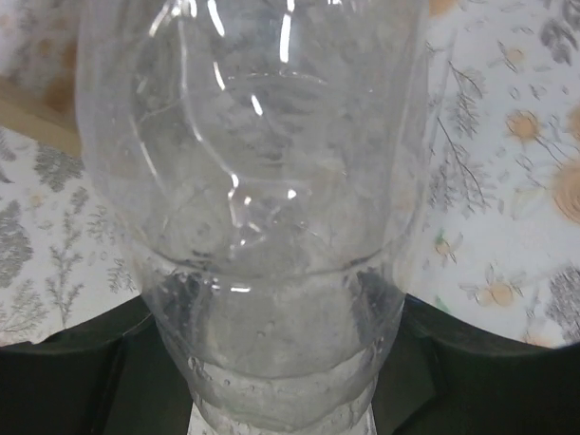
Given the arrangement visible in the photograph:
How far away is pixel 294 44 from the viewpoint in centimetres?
28.5

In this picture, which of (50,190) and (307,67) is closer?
(307,67)

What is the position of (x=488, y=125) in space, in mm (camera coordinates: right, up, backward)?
(125, 58, -236)

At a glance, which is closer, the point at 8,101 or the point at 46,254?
the point at 8,101

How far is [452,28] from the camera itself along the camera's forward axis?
253mm

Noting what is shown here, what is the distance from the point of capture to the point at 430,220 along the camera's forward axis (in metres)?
0.235

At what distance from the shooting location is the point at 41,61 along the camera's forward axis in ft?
1.134

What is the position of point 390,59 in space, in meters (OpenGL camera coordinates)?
(0.074, 0.116, -0.274)

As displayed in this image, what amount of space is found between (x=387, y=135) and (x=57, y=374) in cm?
25.2

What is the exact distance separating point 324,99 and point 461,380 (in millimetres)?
243

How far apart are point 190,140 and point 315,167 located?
3.86 inches

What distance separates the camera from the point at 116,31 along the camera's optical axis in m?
0.303

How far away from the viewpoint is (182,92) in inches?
11.41

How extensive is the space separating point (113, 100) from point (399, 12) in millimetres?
233

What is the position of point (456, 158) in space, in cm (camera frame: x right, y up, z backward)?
(10.6, 3.8, -23.8)

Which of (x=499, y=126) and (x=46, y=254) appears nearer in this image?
(x=499, y=126)

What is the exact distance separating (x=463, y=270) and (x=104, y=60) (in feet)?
1.037

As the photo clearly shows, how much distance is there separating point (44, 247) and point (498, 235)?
1.129 ft

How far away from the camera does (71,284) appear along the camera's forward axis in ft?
0.967

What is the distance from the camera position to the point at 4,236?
12.66 inches

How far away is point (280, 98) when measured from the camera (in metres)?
0.281

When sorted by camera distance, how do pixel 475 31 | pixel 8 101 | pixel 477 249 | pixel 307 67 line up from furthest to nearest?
pixel 307 67 → pixel 475 31 → pixel 477 249 → pixel 8 101

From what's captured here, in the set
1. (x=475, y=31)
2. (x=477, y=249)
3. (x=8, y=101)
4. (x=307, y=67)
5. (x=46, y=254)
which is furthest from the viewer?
(x=46, y=254)
